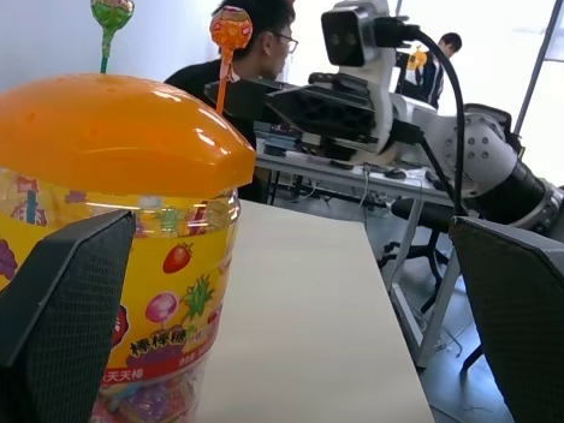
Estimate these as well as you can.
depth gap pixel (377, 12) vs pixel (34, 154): 15.6 cm
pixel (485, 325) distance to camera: 9.0 cm
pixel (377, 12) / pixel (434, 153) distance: 11.9 cm
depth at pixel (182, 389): 22.6 cm
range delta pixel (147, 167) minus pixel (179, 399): -6.2 cm
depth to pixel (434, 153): 37.4 cm
